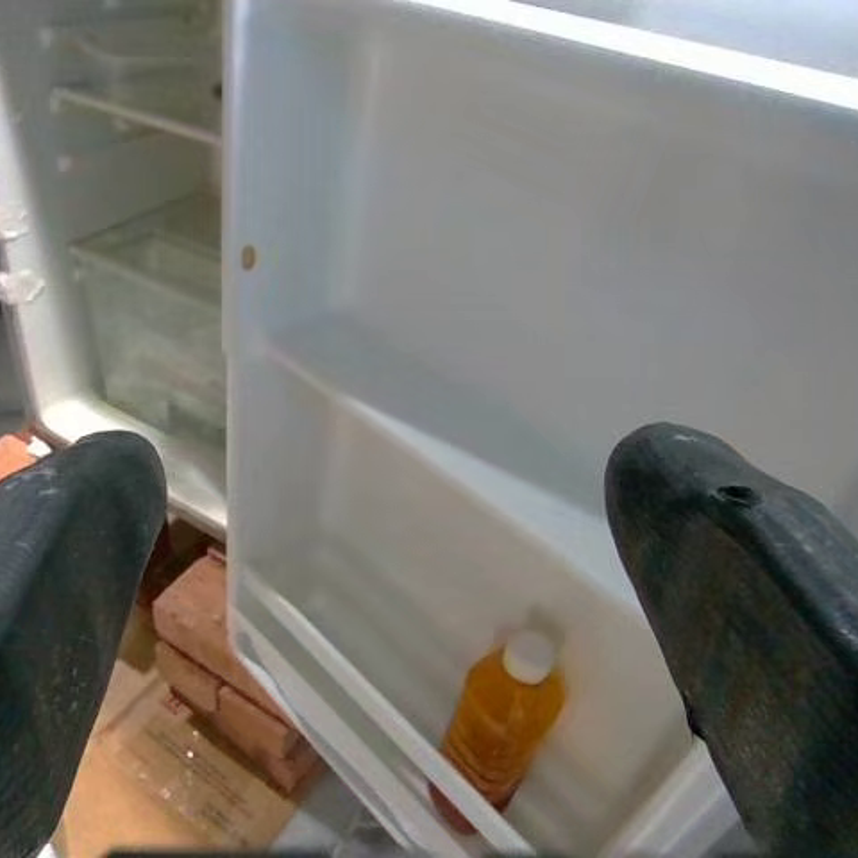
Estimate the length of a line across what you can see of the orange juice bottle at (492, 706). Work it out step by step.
True span ≈ 5.8 cm
Endpoints: (464, 691), (543, 735)
Span in the image = √((543 - 464)² + (735 - 691)²) = 90 px
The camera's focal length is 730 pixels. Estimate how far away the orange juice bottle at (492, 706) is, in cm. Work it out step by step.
Depth = focal length × true span / span in the image = 730 × 5.8 / 90 = 47.0 cm
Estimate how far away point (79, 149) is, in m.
0.832
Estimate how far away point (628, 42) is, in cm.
23.7
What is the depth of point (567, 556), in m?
0.344
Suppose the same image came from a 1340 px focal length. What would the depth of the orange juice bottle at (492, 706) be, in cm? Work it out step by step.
Depth = focal length × true span / span in the image = 1340 × 5.8 / 90 = 86.4 cm
